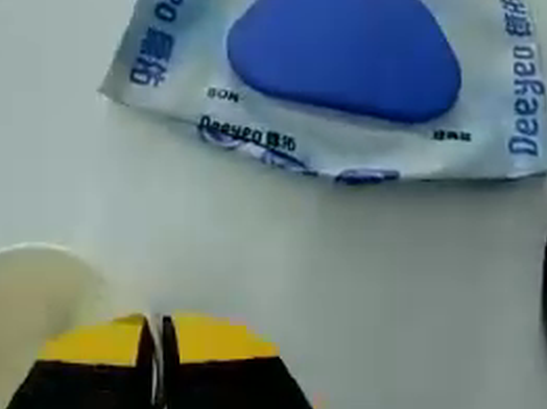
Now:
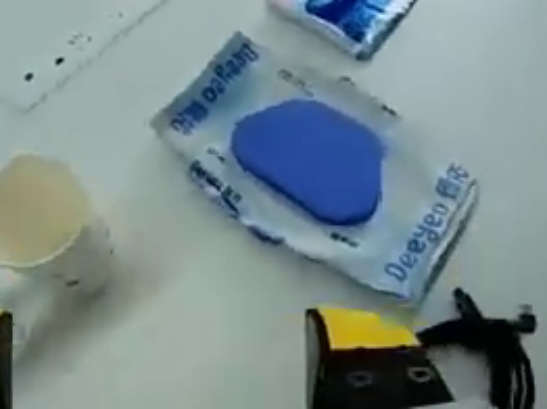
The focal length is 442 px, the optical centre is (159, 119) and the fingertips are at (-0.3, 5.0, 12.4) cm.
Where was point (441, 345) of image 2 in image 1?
out of view
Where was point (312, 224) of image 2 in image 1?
[402, 133]
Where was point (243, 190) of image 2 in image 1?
[290, 129]
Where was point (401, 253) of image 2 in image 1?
[515, 121]
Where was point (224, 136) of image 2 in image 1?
[218, 64]
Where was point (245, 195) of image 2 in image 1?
[297, 133]
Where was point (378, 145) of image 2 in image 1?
out of view
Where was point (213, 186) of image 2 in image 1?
[248, 142]
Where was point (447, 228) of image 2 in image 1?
[540, 72]
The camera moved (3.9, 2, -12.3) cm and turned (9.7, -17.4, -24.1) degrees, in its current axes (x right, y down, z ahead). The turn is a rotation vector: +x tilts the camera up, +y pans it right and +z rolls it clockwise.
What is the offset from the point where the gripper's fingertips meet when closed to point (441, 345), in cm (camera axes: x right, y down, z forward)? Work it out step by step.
In image 1: out of view, so can't triangulate
Estimated depth: about 17.8 cm
Right of the camera: about 15.2 cm
Down from the camera: about 12.1 cm
Offset = (right, down, depth) - fingertips = (15.2, 12.1, 17.8) - (-0.3, 5.0, 12.4) = (15.5, 7.1, 5.4) cm
Between the fingers? no
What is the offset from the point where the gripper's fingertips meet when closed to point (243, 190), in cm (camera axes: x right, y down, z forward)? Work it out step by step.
In image 1: (290, 129)
Lens distortion: small
Without the rotation = (290, 129) rotated by (-9.7, 17.4, 24.1) degrees = (422, 305)
Parallax in x = 422 - 243 = 179 px
Pixels from centre = 422 - 159 = 263 px
Depth = (focal length * move right - pixels from centre * move ahead) / parallax = (442 * 3.9 - 263 * (-12.3)) / 179 = (1723.8 - (-3234.9)) / 179 = 4958.7 / 179 = 27.7 cm
Right of the camera: about 5.4 cm
Down from the camera: about 4.6 cm
Offset = (right, down, depth) - fingertips = (5.4, 4.6, 27.7) - (-0.3, 5.0, 12.4) = (5.7, -0.4, 15.3) cm
Between the fingers? no
